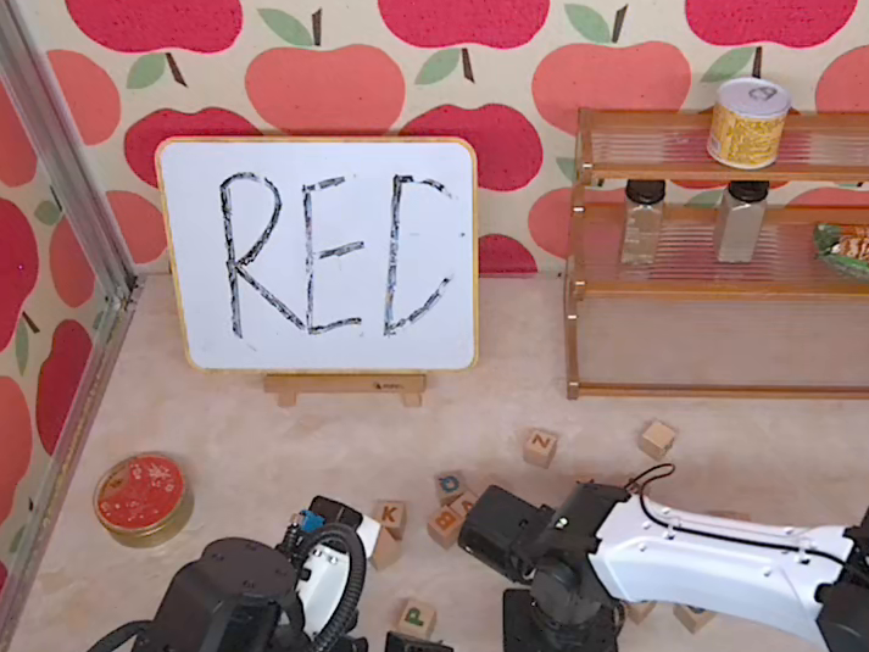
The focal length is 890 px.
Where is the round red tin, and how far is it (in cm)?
(145, 500), 96.4 cm
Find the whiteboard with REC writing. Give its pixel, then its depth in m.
(293, 255), 1.006 m
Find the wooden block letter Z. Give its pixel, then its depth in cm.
(539, 445), 102.3 cm
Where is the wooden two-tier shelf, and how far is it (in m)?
(779, 207), 1.186 m
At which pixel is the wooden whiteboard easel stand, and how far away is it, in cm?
(288, 388), 106.3 cm
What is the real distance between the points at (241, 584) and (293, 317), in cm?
57.0
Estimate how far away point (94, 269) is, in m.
1.225
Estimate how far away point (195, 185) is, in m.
0.973
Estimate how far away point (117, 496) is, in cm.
97.1
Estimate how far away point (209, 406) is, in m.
1.094
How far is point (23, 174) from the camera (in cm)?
105.5
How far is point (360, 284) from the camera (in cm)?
101.7
